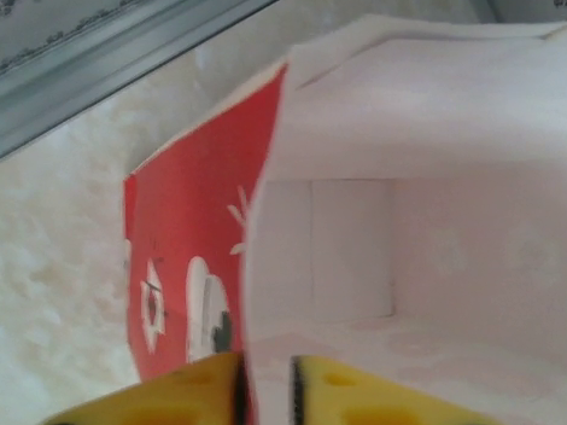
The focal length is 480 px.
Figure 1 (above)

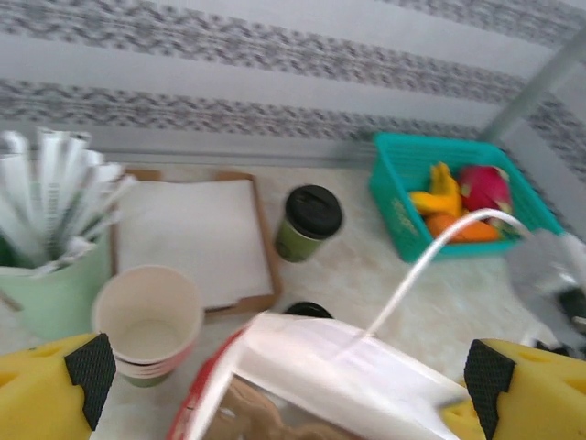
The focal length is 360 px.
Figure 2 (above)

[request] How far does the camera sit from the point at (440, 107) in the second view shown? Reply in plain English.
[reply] 74.8 centimeters.
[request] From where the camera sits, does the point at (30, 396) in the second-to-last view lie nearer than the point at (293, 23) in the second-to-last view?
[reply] Yes
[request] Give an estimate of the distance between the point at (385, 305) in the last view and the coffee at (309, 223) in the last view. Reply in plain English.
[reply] Around 21.6 centimeters.
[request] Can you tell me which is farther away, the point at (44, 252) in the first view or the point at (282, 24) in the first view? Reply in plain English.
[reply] The point at (282, 24) in the first view is further away.
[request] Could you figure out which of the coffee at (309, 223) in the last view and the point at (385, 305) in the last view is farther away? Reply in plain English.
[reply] The point at (385, 305) in the last view sits farther back.
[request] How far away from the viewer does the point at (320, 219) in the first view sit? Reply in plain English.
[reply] Depth: 34.0 centimeters.
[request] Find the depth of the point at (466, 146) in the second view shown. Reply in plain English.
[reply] The point at (466, 146) in the second view shown sits about 77.0 centimeters away.
